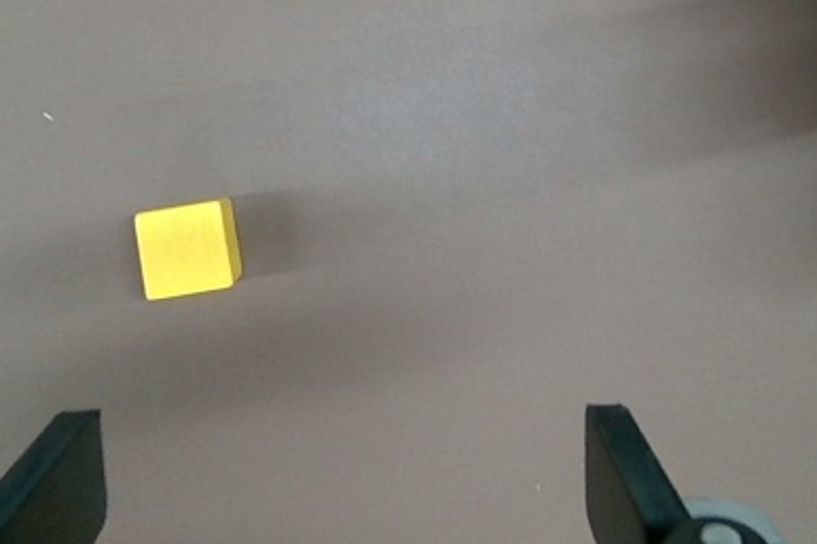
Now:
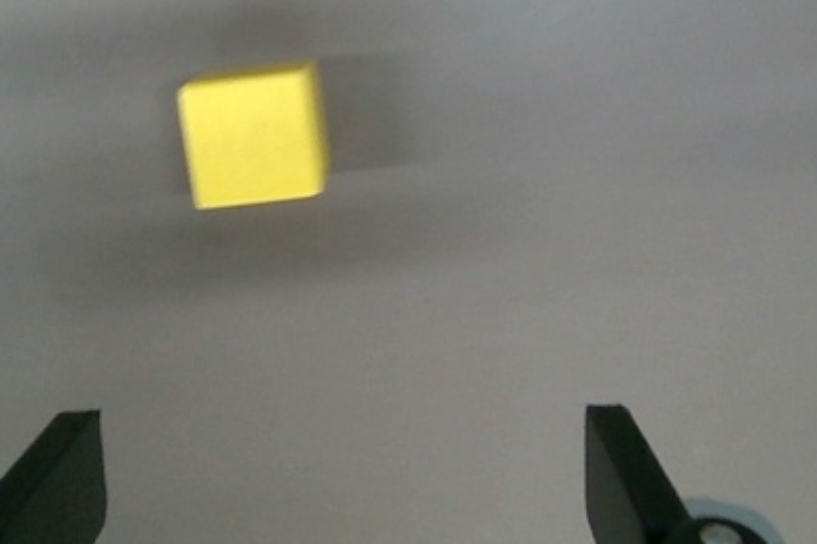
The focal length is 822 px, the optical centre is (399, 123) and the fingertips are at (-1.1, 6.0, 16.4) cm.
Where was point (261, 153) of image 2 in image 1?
[192, 258]
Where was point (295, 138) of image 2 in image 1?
[216, 246]
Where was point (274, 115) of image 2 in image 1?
[201, 230]
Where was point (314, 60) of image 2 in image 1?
[229, 196]
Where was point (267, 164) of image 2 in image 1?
[197, 265]
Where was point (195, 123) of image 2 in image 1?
[144, 239]
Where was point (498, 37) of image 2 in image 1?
[361, 174]
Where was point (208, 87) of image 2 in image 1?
[153, 215]
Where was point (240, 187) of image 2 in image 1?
[177, 283]
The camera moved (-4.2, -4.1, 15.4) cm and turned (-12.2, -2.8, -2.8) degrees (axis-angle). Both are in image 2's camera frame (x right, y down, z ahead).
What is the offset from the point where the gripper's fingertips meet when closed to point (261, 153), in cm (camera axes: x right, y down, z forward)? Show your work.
In image 1: (192, 258)
Lens distortion: small
Corrected for the turn = (192, 258) rotated by (12.2, 2.8, 2.8) degrees = (234, 72)
Shift in y = 72 - 153 = -81 px
Pixels from centre = 72 - 123 = -51 px
Depth = (focal length * move down - pixels from centre * move ahead) / shift = (822 * (-4.1) - (-51) * 15.4) / (-81) = (-3370.2 - (-785.4)) / (-81) = -2584.8 / (-81) = 31.9 cm
Right of the camera = (x - centre x) * depth / focal length = (261 - 399) * 31.9 / 822 = -5.4 cm
Down from the camera = (y - centre y) * depth / focal length = (153 - 123) * 31.9 / 822 = 1.2 cm
From the fingertips = (right, down, depth) - fingertips = (-5.4, 1.2, 31.9) - (-1.1, 6.0, 16.4) = (-4.3, -4.8, 15.5) cm
Is that point where the fingertips would close? no
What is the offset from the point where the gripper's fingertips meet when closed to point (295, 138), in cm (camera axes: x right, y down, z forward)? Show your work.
In image 1: (216, 246)
Lens distortion: small
Corrected for the turn = (216, 246) rotated by (12.2, 2.8, 2.8) degrees = (258, 62)
Shift in y = 62 - 138 = -76 px
Pixels from centre = 62 - 123 = -61 px
Depth = (focal length * move down - pixels from centre * move ahead) / shift = (822 * (-4.1) - (-61) * 15.4) / (-76) = (-3370.2 - (-939.4)) / (-76) = -2430.8 / (-76) = 32.0 cm
Right of the camera = (x - centre x) * depth / focal length = (295 - 399) * 32.0 / 822 = -4.0 cm
Down from the camera = (y - centre y) * depth / focal length = (138 - 123) * 32.0 / 822 = 0.6 cm
From the fingertips = (right, down, depth) - fingertips = (-4.0, 0.6, 32.0) - (-1.1, 6.0, 16.4) = (-2.9, -5.4, 15.6) cm
Is that point where the fingertips would close? no
